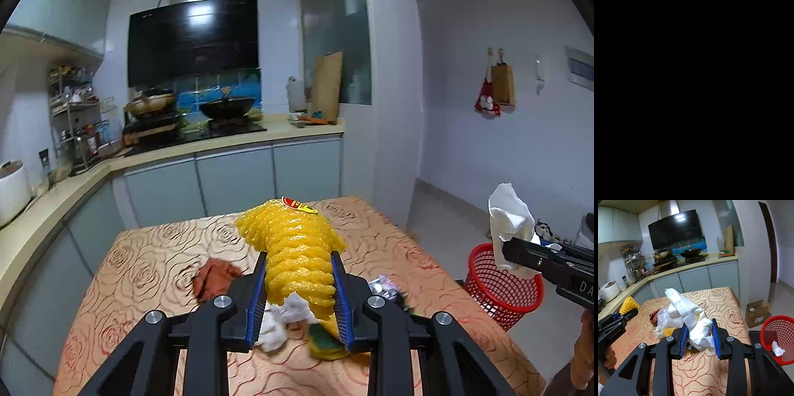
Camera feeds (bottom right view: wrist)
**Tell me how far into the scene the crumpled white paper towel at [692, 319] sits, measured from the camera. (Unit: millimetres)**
106 millimetres

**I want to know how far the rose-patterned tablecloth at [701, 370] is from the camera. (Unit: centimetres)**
18.8 centimetres

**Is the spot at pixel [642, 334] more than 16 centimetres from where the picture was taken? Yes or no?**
Yes

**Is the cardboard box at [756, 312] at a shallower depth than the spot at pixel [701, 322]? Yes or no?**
No

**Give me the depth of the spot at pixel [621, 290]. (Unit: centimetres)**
93.9 centimetres

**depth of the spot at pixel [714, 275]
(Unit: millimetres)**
1093 millimetres

